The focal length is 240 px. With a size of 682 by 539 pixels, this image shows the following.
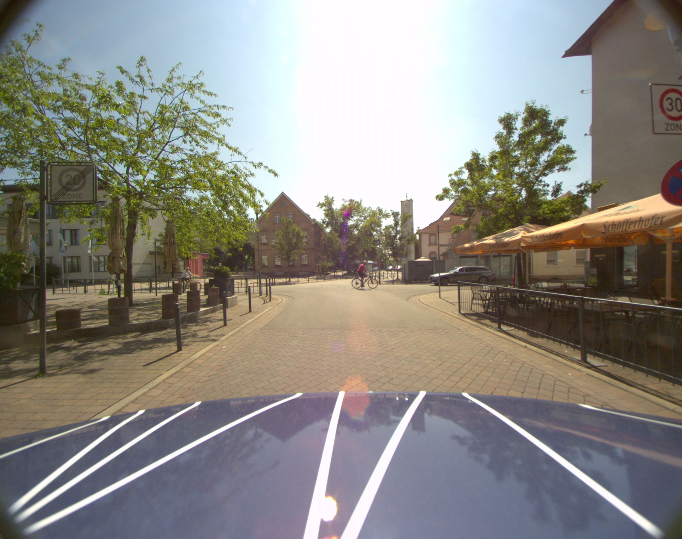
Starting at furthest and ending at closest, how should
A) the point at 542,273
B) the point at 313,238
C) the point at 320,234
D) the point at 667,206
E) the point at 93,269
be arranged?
1. the point at 320,234
2. the point at 313,238
3. the point at 93,269
4. the point at 542,273
5. the point at 667,206

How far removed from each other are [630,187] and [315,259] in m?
38.1

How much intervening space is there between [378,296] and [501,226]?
21.7 feet

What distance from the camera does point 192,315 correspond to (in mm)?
6990

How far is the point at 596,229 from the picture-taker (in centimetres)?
417

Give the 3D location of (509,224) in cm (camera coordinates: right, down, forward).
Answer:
(727, -207, 1041)

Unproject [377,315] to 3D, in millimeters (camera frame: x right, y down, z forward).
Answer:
(1197, 1465, 8183)

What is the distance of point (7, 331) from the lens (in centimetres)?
470

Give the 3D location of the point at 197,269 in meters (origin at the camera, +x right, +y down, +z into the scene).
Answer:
(-23.71, -0.44, 39.14)

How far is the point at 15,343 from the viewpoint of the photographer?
4.70 meters

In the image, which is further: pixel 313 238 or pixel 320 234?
pixel 320 234

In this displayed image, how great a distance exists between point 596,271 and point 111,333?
1775 centimetres

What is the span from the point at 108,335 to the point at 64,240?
3358cm

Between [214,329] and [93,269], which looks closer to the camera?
[214,329]

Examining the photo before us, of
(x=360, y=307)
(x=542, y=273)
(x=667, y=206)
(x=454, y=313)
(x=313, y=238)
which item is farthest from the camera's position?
(x=313, y=238)

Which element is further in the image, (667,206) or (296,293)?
(296,293)

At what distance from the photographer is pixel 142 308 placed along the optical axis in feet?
29.7

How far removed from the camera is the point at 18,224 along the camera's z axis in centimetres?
690

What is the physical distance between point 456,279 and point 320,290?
10.4m

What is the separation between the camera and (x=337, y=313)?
8468 millimetres

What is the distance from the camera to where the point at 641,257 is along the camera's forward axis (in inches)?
374

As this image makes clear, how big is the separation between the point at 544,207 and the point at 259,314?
12.4 m

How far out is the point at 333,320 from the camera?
7403mm
